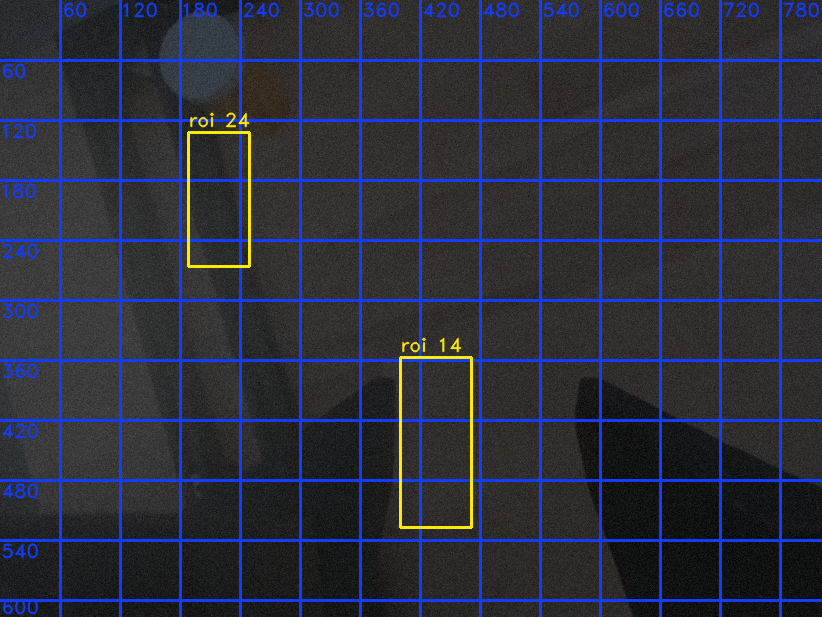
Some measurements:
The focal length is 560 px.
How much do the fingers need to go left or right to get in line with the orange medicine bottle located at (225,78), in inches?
left: 4.6

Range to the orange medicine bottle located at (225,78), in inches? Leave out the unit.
11.1

